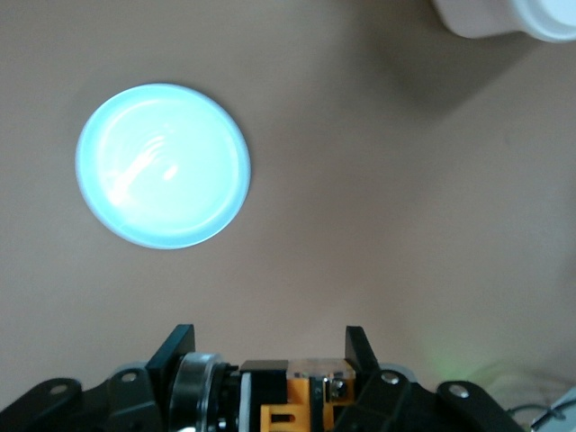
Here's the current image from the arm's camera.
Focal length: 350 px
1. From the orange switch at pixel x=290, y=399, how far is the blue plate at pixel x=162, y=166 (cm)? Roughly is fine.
34 centimeters
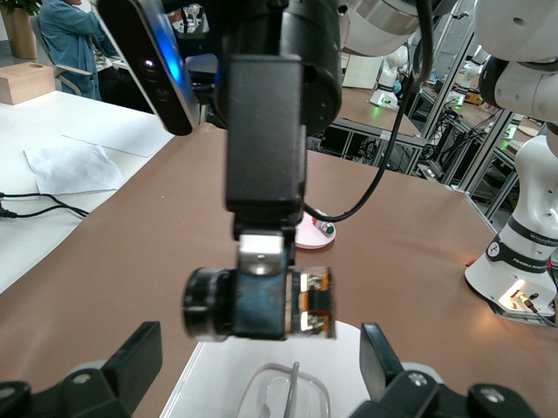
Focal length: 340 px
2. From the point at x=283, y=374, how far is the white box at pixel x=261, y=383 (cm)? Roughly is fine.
3 centimeters
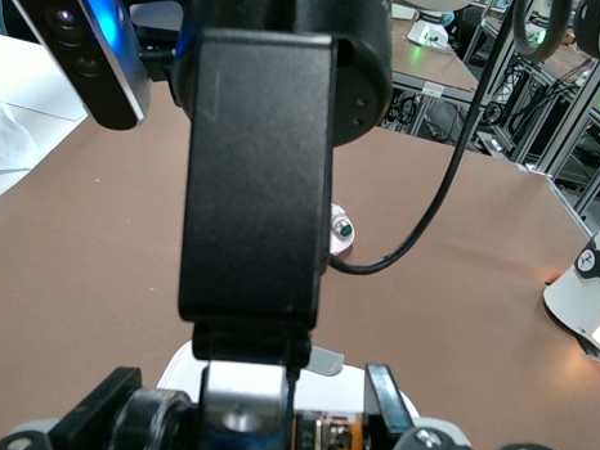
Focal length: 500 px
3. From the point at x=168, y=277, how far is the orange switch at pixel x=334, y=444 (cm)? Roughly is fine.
64 centimeters
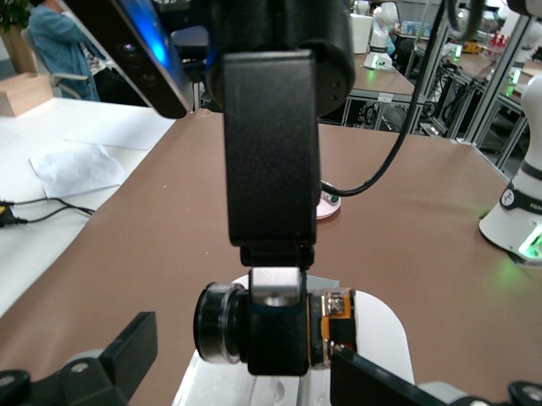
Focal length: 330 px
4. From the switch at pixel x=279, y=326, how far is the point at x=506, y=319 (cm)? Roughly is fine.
65 centimeters
